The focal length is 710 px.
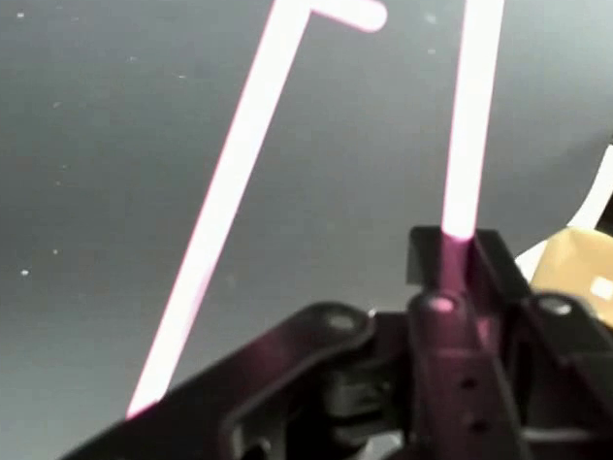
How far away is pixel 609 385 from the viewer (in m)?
0.097

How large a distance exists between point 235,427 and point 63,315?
0.892 ft

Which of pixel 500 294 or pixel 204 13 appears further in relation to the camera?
pixel 204 13

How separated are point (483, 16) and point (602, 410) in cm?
8.5

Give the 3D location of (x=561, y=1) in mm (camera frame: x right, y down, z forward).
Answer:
(207, -186, 563)

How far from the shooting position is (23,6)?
25.9 centimetres

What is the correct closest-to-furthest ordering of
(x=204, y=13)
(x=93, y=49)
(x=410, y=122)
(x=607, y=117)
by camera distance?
(x=93, y=49) < (x=204, y=13) < (x=410, y=122) < (x=607, y=117)

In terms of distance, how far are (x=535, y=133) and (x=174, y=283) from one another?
0.407 m

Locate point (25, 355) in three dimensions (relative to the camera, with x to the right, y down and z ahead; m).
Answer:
(-0.131, 0.059, 0.341)

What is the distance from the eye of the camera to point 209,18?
32.1 cm

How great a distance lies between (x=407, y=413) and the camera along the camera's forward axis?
4.89 inches

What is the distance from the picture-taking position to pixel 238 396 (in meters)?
0.102

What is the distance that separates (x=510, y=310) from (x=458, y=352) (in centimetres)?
3.2

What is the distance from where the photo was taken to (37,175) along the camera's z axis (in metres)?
0.298

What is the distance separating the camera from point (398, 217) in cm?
54.1

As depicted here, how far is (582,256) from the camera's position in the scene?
4.608 ft

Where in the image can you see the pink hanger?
(248,127)

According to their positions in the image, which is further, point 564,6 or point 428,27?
point 564,6
